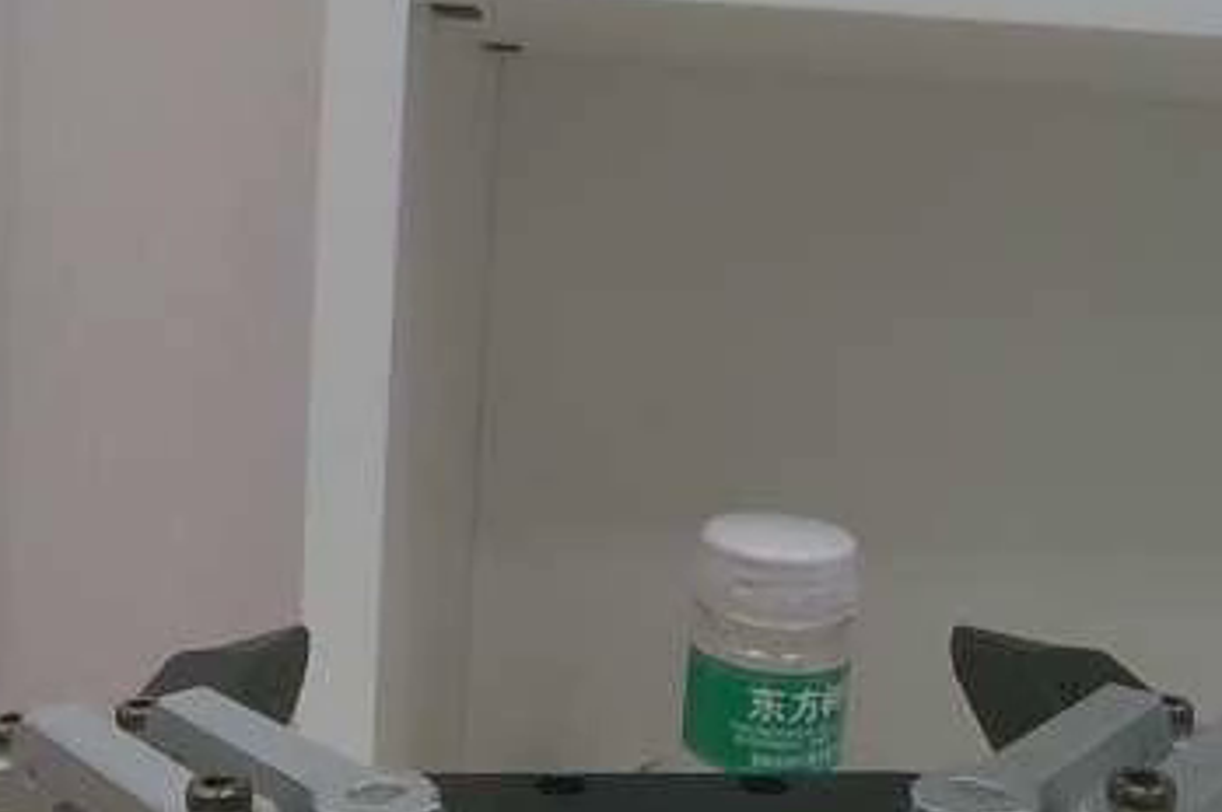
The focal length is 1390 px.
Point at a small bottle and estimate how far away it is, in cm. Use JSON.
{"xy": [779, 579], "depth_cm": 32.8}
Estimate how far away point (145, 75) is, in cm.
54.5
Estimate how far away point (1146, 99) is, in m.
0.519
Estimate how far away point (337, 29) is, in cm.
29.5
